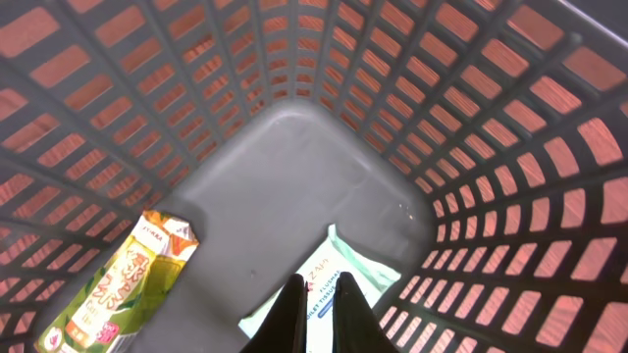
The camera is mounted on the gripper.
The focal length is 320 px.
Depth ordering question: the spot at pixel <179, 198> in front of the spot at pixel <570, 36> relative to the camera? no
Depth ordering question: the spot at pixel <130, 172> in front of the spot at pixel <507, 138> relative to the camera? no
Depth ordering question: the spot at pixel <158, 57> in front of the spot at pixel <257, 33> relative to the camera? yes
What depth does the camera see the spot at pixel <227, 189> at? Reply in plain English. The spot at pixel <227, 189> is at a depth of 33.2 centimeters.
